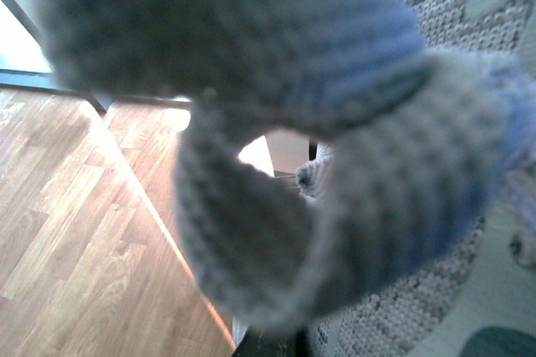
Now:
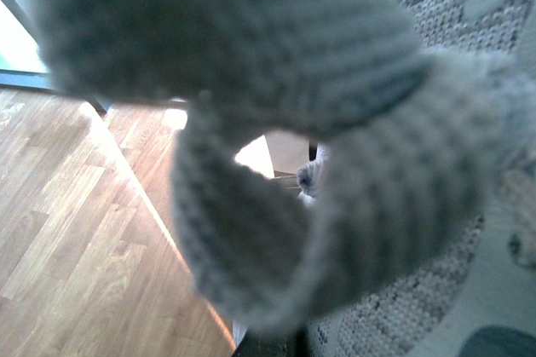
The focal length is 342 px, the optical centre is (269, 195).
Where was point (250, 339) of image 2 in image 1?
on the gripper
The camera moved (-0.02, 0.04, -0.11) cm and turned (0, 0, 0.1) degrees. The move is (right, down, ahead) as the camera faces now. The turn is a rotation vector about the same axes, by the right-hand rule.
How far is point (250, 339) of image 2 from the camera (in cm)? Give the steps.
Match in image 1: it moves with the camera, so can't triangulate
Depth by eye ≈ 6.9 cm
